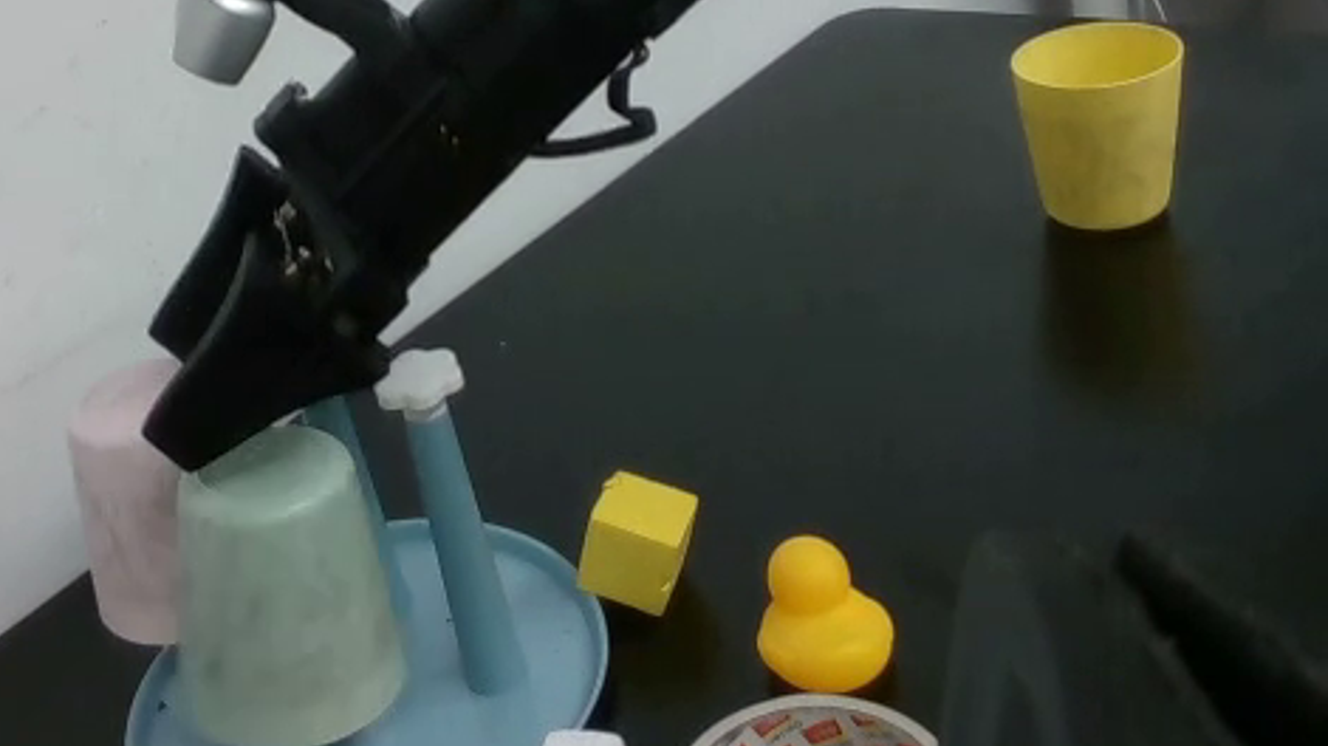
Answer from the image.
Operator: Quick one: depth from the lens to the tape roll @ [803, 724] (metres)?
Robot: About 0.565 metres.
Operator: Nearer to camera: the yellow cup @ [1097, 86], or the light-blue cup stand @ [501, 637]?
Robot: The light-blue cup stand.
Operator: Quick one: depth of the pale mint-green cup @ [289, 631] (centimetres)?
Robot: About 53.5 centimetres.
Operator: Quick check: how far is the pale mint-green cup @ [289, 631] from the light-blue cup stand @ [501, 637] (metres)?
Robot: About 0.125 metres.
